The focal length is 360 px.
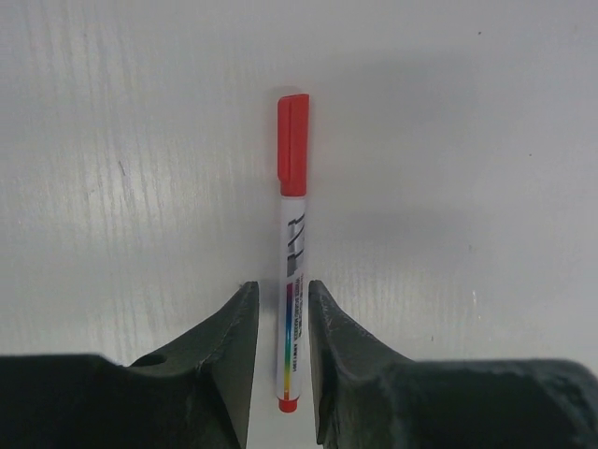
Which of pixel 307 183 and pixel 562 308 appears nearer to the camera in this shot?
pixel 307 183

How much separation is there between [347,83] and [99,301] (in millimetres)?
139

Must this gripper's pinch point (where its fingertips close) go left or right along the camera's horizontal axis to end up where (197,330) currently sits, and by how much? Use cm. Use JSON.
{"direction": "left", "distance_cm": 1.9}

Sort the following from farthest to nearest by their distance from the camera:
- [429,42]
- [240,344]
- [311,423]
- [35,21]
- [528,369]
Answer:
[311,423] > [429,42] > [35,21] > [240,344] > [528,369]

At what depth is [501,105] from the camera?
0.545 ft

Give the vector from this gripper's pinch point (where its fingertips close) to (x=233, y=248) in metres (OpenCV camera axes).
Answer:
(-0.022, -0.016, 0.009)

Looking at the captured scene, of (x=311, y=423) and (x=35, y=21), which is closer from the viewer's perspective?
(x=35, y=21)

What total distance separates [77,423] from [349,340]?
6.3 centimetres

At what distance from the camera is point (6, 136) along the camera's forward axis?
0.14m

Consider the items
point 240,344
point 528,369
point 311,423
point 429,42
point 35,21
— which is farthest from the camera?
point 311,423

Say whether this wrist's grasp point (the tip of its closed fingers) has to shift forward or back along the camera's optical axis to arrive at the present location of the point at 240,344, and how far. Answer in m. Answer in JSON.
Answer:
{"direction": "back", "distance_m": 0.047}

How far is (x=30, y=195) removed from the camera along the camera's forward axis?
0.462ft

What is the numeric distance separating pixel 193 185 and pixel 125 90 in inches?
1.74

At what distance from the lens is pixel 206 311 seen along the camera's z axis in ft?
0.53

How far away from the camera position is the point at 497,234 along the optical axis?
0.18m

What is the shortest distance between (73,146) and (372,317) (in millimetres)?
148

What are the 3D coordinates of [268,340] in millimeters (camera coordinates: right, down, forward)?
(-16, 52, 167)

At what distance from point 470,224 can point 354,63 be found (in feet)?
0.30

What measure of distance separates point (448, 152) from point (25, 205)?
180 millimetres

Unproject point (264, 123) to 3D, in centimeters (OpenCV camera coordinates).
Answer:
(-1.6, -4.3, 15.0)

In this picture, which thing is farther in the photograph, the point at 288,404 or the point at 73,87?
the point at 288,404

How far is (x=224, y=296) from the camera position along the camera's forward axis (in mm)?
161

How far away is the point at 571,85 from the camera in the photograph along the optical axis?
17.0 cm

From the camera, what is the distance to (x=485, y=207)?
0.572 feet

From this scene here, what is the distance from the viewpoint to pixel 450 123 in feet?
0.54

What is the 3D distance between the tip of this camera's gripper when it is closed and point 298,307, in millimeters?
18

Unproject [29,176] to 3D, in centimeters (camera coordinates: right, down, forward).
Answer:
(-10.7, -2.0, 14.0)
